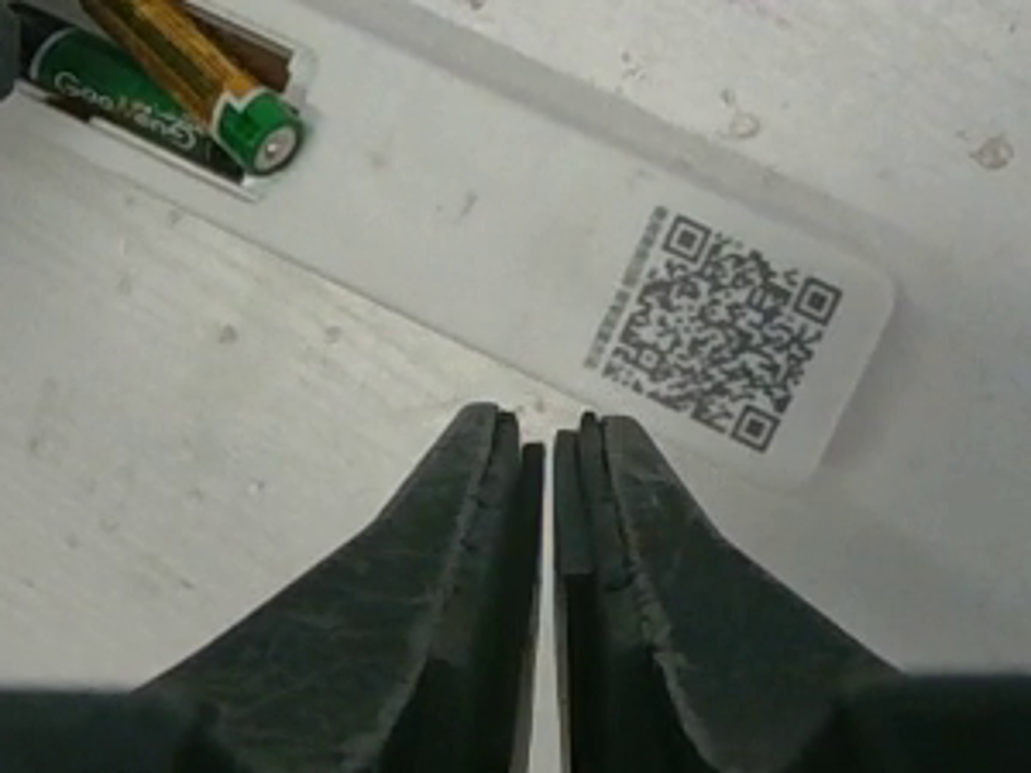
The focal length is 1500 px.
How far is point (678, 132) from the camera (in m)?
0.226
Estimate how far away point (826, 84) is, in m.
0.221
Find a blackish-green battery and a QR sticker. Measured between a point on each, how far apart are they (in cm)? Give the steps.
Blackish-green battery: pixel (84, 73), depth: about 23.2 cm
QR sticker: pixel (719, 321), depth: about 22.7 cm
Offset across the image: about 10.5 cm
Depth offset = 23.2 - 22.7 = 0.5 cm
Straight-line distance = sqrt(offset across the image^2 + depth offset^2) = sqrt(10.5^2 + 0.5^2) = 10.5 cm
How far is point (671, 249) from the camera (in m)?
0.227
